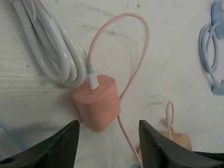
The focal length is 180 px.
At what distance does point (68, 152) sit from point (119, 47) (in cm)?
15.8

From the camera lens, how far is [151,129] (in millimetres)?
114

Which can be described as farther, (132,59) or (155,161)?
(132,59)

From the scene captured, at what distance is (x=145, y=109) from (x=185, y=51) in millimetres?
171

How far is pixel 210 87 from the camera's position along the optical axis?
44.0 cm

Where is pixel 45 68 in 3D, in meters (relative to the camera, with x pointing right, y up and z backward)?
(-0.059, 0.013, -0.157)

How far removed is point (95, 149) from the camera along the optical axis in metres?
0.20

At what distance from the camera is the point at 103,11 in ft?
0.72

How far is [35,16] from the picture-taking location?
13.4 cm

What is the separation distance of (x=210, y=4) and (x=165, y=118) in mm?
349

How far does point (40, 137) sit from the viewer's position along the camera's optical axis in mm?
164

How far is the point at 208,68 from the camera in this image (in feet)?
1.32

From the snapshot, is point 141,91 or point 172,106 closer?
point 141,91

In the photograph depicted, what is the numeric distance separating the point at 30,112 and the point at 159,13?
0.25 m

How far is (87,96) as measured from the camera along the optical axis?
157 millimetres

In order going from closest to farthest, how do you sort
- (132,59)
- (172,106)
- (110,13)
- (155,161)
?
(155,161) < (110,13) < (132,59) < (172,106)

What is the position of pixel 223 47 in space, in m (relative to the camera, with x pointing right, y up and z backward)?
(0.332, 0.110, -0.515)
